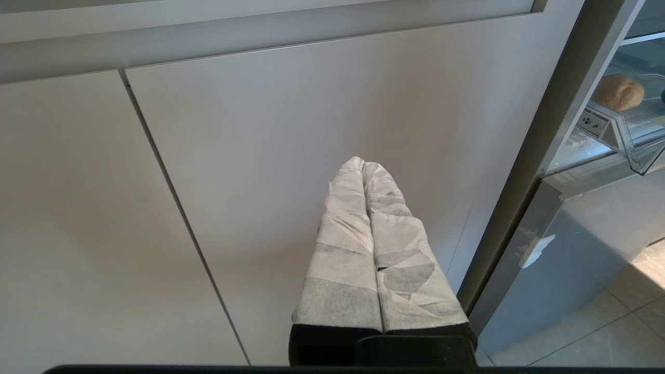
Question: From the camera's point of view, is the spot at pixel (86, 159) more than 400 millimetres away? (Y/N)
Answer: N.

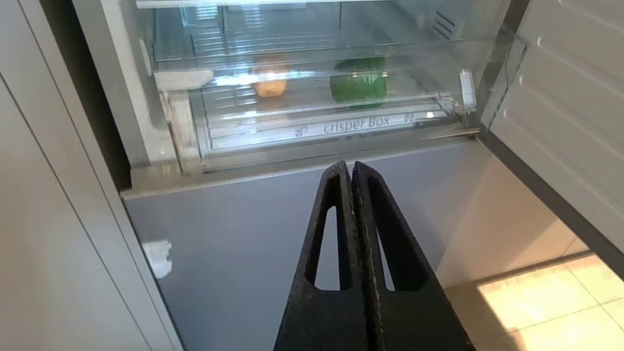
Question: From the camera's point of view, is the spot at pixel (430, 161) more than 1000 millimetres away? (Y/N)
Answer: N.

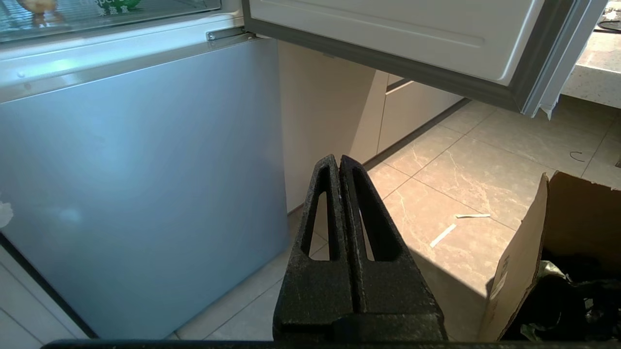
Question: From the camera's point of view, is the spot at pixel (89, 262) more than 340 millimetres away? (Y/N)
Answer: Y.

